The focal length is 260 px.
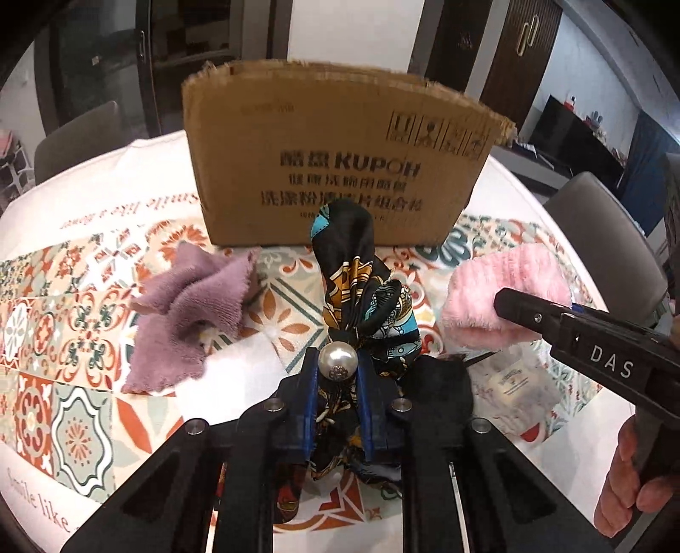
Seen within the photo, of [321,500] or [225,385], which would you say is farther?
[225,385]

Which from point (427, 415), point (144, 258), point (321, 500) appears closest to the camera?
point (427, 415)

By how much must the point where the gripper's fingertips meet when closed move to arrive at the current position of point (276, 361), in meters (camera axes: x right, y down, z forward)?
(-0.042, 0.015, 0.041)

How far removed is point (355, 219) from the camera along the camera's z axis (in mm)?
149

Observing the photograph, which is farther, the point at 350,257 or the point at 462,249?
the point at 462,249

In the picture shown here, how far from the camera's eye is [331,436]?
9.7 centimetres

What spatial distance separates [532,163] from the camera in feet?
5.932

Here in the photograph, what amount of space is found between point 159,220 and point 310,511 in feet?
1.029

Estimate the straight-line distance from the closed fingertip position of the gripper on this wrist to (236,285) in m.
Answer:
0.074

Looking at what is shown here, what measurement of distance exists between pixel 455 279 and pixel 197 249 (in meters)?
0.187

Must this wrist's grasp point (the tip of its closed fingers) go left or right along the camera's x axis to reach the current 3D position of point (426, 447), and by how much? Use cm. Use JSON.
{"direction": "right", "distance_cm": 2.4}

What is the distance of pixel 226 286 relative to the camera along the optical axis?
148 mm

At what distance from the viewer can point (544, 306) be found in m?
0.103

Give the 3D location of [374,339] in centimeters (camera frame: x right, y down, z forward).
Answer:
(1.7, 2.3, 11.8)

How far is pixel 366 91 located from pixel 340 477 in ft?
0.790

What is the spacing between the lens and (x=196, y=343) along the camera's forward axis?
0.545 feet

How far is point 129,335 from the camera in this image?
0.542 feet

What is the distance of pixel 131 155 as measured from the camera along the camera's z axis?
0.335 metres

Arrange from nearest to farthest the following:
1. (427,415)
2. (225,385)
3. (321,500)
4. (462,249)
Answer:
1. (427,415)
2. (321,500)
3. (225,385)
4. (462,249)

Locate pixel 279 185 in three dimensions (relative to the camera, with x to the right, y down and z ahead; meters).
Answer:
(-0.042, -0.076, 0.178)

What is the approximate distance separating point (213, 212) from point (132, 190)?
0.758 ft

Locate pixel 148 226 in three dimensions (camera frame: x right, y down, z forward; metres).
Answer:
(-0.215, -0.072, 0.236)

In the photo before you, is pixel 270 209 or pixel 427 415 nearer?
pixel 427 415

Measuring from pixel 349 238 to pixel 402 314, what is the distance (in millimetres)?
49

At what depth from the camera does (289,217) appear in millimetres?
204

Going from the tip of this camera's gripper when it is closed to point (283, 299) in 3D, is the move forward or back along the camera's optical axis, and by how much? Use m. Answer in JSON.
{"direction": "forward", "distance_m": 0.075}

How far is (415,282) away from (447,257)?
59 millimetres
